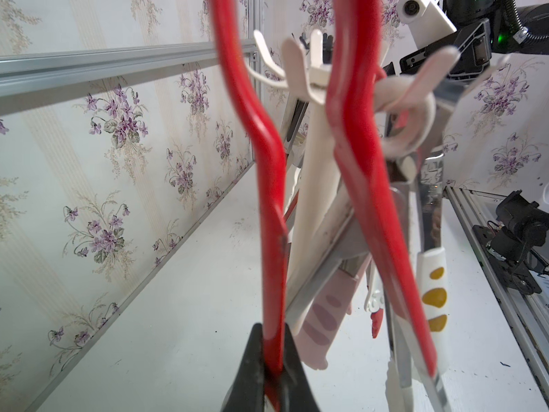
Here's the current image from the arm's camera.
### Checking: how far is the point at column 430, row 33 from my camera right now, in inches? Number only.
13.1

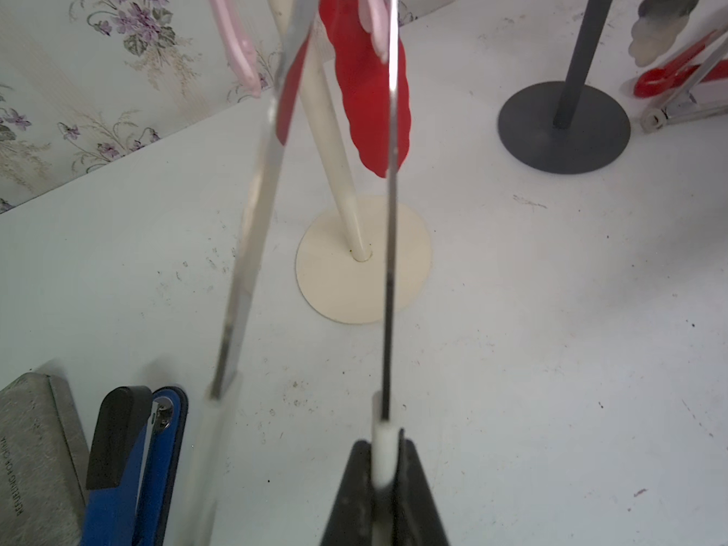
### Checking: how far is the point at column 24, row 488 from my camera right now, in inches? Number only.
12.1

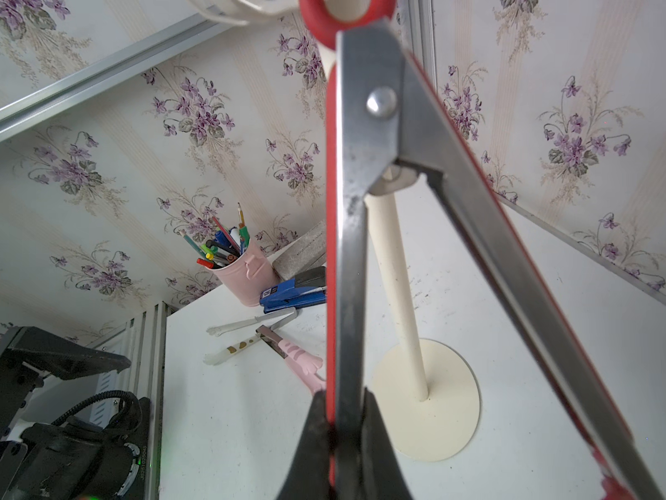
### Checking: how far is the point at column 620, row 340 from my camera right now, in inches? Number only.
13.2

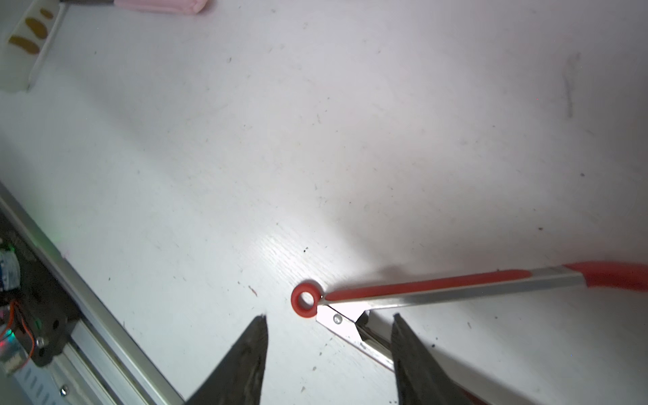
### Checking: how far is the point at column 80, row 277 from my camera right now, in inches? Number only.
8.7

